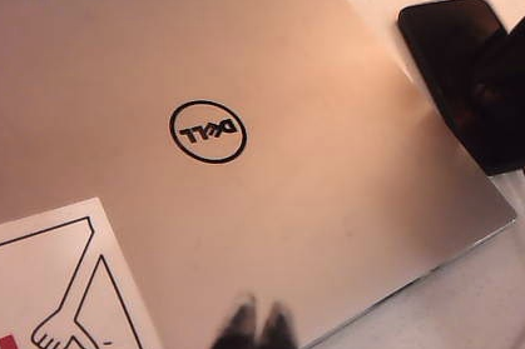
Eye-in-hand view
Must the jaws be moved left so they line up with the silver laptop at (x=258, y=151)?
Yes

how much further does the gripper need to advance to be level with the silver laptop at (x=258, y=151)
Use mm. A rough figure will do.
179 mm in the pointing direction.

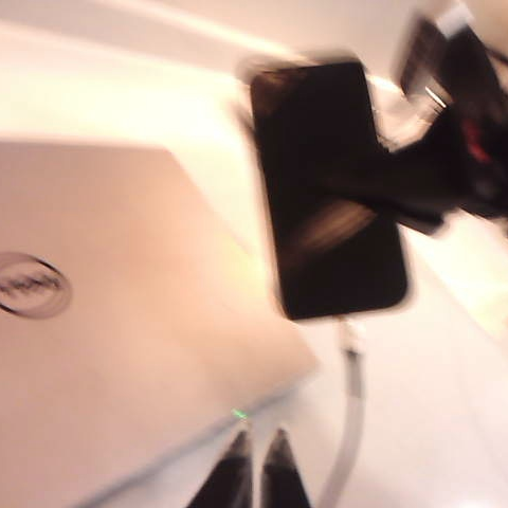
Must the jaws be moved left so they line up with the silver laptop at (x=123, y=325)?
Yes

how much further does the gripper need to advance to be level with the silver laptop at (x=123, y=325)
Use mm. A rough figure will do.
158 mm in the pointing direction.

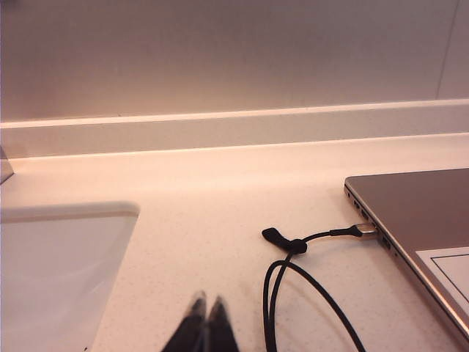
Must the jaws be moved left so they line up with the silver laptop at (x=418, y=210)?
No

how much further does the gripper need to advance to be level with the silver laptop at (x=418, y=210)
Use mm. A rough figure will do.
188 mm in the pointing direction.

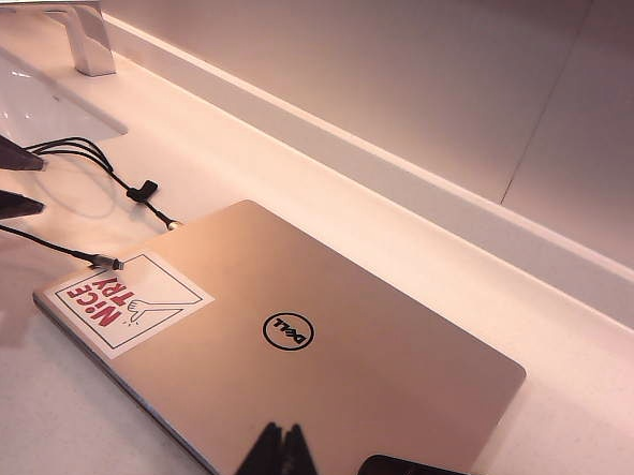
Must the jaws be moved left so they line up with the pink-lettered sticker at (x=126, y=306)?
Yes

how much further does the gripper need to advance to be level with the round logo at (x=288, y=331)
Use mm. A rough figure will do.
230 mm in the pointing direction.

